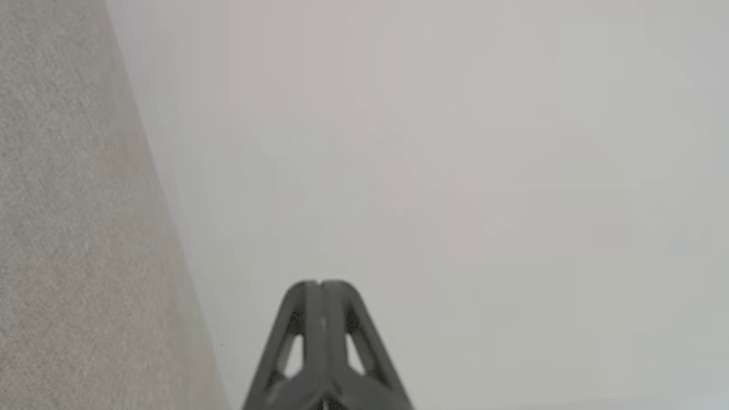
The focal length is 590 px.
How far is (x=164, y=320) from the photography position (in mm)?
394

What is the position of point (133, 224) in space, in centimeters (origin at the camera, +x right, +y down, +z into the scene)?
(-14.4, 1.1, 35.8)

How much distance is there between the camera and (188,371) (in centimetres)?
43.5

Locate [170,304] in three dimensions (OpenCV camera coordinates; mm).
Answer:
(-139, 70, 413)

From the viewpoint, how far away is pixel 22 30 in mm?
253

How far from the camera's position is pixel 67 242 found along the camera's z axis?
10.65 inches

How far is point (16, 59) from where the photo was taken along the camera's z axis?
0.244 metres

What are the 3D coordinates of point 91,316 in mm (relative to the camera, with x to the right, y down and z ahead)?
(-135, 55, 284)

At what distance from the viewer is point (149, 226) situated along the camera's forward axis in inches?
15.43

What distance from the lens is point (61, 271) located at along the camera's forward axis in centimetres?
26.3

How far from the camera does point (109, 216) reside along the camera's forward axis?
1.061 ft

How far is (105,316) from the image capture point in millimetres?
300
